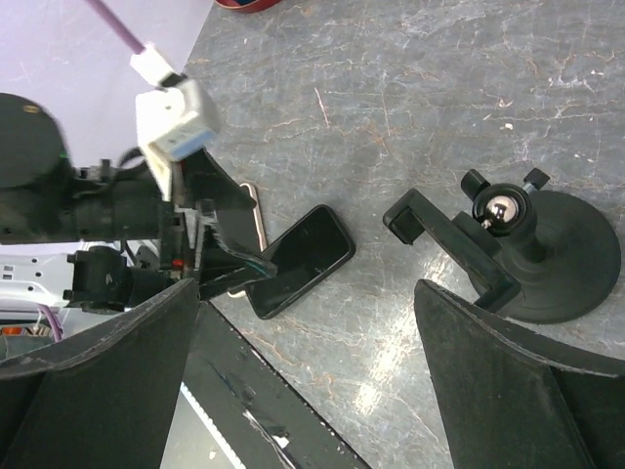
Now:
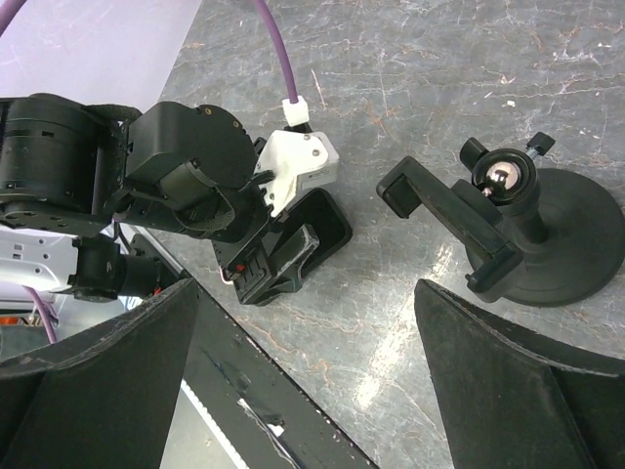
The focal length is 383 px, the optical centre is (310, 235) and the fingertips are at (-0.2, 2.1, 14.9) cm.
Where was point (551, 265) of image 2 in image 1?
[548, 284]
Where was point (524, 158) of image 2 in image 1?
[521, 193]
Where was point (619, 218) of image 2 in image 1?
[613, 239]
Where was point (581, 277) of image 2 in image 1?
[577, 295]
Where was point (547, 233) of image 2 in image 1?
[544, 253]
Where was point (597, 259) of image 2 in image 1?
[591, 278]
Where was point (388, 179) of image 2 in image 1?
[393, 210]
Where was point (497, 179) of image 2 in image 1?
[496, 212]
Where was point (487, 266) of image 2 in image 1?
[488, 296]
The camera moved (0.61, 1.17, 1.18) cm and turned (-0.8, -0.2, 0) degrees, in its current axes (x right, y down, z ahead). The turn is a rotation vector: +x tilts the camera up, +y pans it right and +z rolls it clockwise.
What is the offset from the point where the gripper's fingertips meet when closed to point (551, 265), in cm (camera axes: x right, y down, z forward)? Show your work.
In image 1: (548, 284)
Lens distortion: small
Without the rotation = (548, 284) rotated by (0.8, 0.2, 0) degrees = (549, 279)
Parallax in y = 279 − 265 = 14 px
Pixels from centre = 279 − 235 = 44 px
Depth = (focal length × move down − pixels from centre × move ahead) ÷ parallax = (383 × 1.17 − 44 × 1.18) ÷ 14 = (448.11 − 51.92) ÷ 14 = 396.19 ÷ 14 = 28.3 cm
Right of the camera ≈ 18.0 cm
Down from the camera ≈ 2.2 cm
From the fingertips = (right, down, depth) − fingertips = (18.0, 2.2, 28.3) − (-0.2, 2.1, 14.9) = (18.2, 0.1, 13.4) cm
Would the fingertips close on that exact spot? no
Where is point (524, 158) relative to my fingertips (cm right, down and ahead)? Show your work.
In image 1: (521, 193)
Lens distortion: small
Without the rotation = (521, 193) rotated by (0.8, 0.2, 0) degrees = (523, 187)
Parallax in y = 187 − 158 = 29 px
Pixels from centre = 187 − 235 = -48 px
Depth = (focal length × move down − pixels from centre × move ahead) ÷ parallax = (383 × 1.17 − (-48) × 1.18) ÷ 29 = (448.11 − (-56.64)) ÷ 29 = 504.75 ÷ 29 = 17.4 cm
Right of the camera = (x − centre x) × depth ÷ focal length = (524 − 310) × 17.4 ÷ 383 = 9.7 cm
Down from the camera = (y − centre y) × depth ÷ focal length = (158 − 235) × 17.4 ÷ 383 = -3.5 cm
From the fingertips = (right, down, depth) − fingertips = (9.7, -3.5, 17.4) − (-0.2, 2.1, 14.9) = (9.9, -5.6, 2.5) cm
Would the fingertips close on that exact spot? no
